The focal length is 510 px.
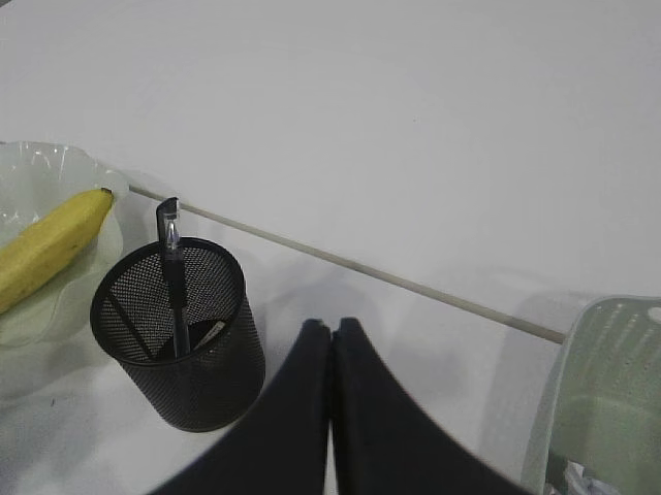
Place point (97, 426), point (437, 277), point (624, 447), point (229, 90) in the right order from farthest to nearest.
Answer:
1. point (229, 90)
2. point (437, 277)
3. point (97, 426)
4. point (624, 447)

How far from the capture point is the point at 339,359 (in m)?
0.096

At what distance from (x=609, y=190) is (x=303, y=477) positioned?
1.547 feet

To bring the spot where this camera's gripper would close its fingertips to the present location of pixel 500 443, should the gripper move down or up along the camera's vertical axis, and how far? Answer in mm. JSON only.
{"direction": "down", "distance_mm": 111}

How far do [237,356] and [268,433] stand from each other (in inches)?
9.14

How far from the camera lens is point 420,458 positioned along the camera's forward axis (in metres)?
0.066

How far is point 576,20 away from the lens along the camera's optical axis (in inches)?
25.31

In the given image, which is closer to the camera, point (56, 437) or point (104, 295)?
point (104, 295)

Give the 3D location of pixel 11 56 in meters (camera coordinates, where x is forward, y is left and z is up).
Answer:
(0.650, 0.408, 0.219)

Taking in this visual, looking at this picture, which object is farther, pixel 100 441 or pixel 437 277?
pixel 437 277

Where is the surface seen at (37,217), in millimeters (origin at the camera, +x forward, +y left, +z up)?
(457, 263, 9)

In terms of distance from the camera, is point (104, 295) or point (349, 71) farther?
point (349, 71)

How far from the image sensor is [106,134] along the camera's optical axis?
541 mm

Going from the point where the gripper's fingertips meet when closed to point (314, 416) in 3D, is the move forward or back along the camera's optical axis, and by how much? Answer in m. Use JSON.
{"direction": "back", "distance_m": 0.043}

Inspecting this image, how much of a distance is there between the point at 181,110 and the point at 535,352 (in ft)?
1.413

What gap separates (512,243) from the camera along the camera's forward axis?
424 millimetres

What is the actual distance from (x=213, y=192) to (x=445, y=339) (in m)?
0.252

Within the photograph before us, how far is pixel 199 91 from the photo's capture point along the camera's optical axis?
1.920 ft

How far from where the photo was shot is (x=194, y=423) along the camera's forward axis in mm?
322

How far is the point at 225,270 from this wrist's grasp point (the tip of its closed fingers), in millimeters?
200

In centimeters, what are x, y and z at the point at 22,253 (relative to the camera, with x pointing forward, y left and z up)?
(38.9, 23.6, -1.9)

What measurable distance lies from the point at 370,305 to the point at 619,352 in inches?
6.55

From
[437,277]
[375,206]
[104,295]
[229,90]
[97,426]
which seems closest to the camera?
[104,295]

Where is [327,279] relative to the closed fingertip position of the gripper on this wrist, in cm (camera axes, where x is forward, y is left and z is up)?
(28.7, 0.2, -1.7)

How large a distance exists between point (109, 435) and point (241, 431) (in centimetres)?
31.3

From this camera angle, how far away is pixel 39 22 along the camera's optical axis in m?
0.704

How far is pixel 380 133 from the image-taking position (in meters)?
0.523
